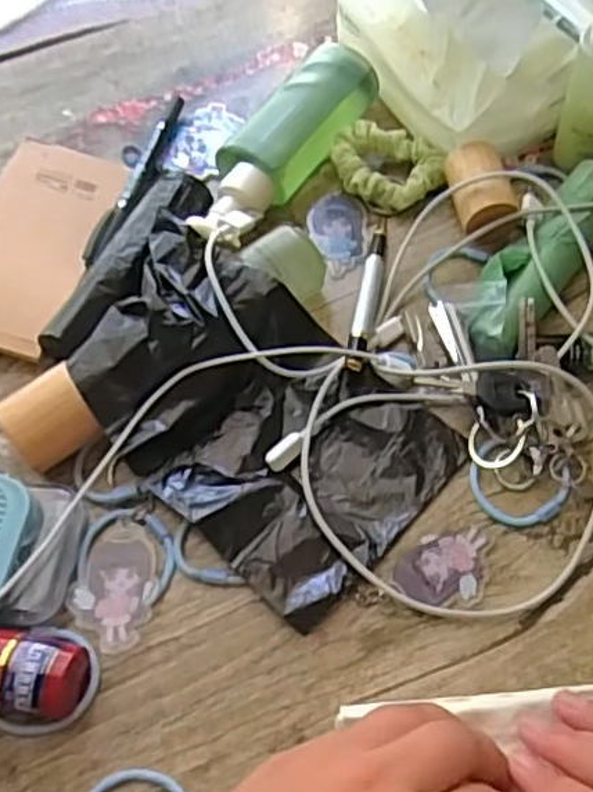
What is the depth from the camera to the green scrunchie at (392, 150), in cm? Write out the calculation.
Edge pixels: (341, 133), (439, 188)
True size across the view: about 6.8 cm
Size in the image = sqrt((439 - 341)^2 + (188 - 133)^2) = 112 px
Focal length: about 810 px
Distance from the camera = focal length * true size / size in the image = 810 * 6.8 / 112 = 49.2 cm
